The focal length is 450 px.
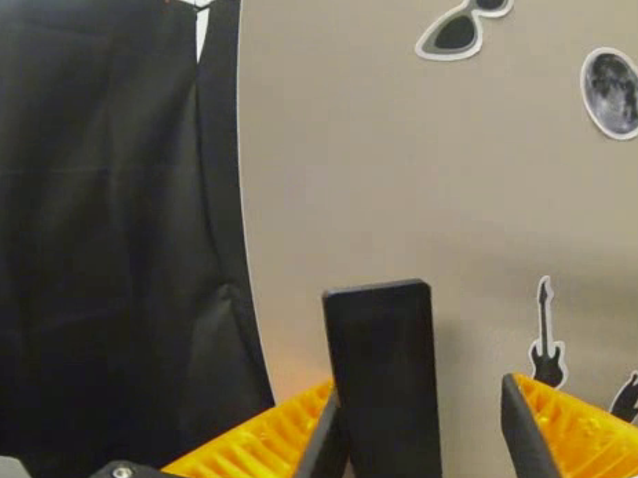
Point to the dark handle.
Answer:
(386, 411)

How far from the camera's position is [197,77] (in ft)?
4.124

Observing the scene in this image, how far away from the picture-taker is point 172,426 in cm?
105.1

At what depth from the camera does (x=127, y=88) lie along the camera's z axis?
1080 millimetres

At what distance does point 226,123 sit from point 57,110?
47.3cm

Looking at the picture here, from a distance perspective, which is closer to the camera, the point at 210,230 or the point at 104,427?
the point at 104,427

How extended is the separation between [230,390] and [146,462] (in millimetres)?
352

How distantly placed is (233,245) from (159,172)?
300mm

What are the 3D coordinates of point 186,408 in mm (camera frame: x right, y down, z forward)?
(-374, 514, 1098)

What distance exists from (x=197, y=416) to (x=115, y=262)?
50.3 cm

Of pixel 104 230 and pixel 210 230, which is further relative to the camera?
pixel 210 230

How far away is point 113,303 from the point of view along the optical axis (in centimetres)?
100.5

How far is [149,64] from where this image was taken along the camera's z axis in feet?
3.718

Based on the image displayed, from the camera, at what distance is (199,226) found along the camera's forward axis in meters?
1.222

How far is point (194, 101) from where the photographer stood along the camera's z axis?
126.0 centimetres

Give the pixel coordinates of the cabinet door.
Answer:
(499,135)

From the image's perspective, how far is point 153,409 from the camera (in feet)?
3.346

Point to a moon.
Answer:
(613, 92)

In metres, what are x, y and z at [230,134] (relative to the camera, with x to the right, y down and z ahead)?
(-0.247, -0.313, 1.178)
